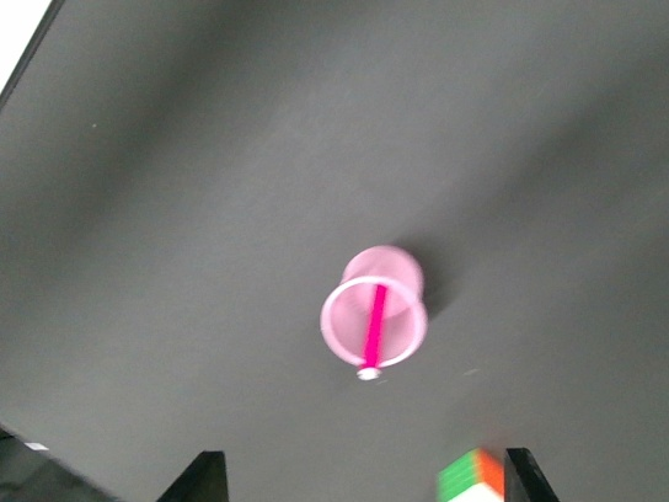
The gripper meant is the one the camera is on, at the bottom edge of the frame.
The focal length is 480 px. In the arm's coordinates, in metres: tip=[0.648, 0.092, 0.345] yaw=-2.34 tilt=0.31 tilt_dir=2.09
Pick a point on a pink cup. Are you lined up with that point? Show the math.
Pink cup: pixel (373, 331)
Where the gripper would land: (416, 231)
Error right in the picture: about -0.037 m
Error up in the picture: about -0.074 m
Picture right, in the arm's axes = (cos(yaw), sin(yaw)) = (cos(-2.34), sin(-2.34)) = (-0.696, -0.718)
Picture up, in the arm's axes = (-sin(yaw), cos(yaw)) = (0.718, -0.696)
Move = error right * picture right + error up * picture up = -0.037 * (-0.696, -0.718) + (-0.074) * (0.718, -0.696) = (-0.027, 0.078) m
Goal = tip + move = (0.648, 0.092) + (-0.027, 0.078) = (0.621, 0.170) m
Distance to move = sqrt((-0.027)^2 + 0.078^2) = 0.083 m
Lined up (within 0.02 m)? 0.083 >= 0.02, so no
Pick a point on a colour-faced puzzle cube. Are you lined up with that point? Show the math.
Colour-faced puzzle cube: pixel (471, 501)
Where the gripper would land: (416, 231)
Error right in the picture: about 0.066 m
Error up in the picture: about -0.312 m
Picture right, in the arm's axes = (cos(yaw), sin(yaw)) = (cos(-2.34), sin(-2.34)) = (-0.696, -0.718)
Picture up, in the arm's axes = (-sin(yaw), cos(yaw)) = (0.718, -0.696)
Move = error right * picture right + error up * picture up = 0.066 * (-0.696, -0.718) + (-0.312) * (0.718, -0.696) = (-0.270, 0.170) m
Goal = tip + move = (0.648, 0.092) + (-0.270, 0.170) = (0.378, 0.262) m
Distance to move = sqrt((-0.270)^2 + 0.170^2) = 0.319 m
Lined up (within 0.02 m)? 0.319 >= 0.02, so no
